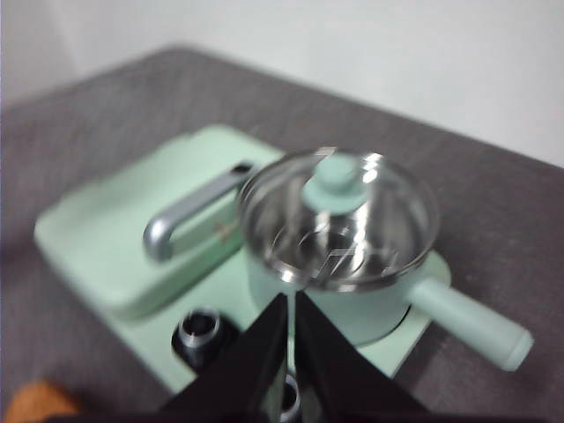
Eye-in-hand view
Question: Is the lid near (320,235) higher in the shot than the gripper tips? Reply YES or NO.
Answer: YES

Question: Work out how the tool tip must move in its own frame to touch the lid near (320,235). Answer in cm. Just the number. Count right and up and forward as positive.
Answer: (+3.0, -8.9, +24.2)

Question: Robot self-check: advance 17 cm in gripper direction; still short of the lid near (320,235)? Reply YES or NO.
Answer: YES

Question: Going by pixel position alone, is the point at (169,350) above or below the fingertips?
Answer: below

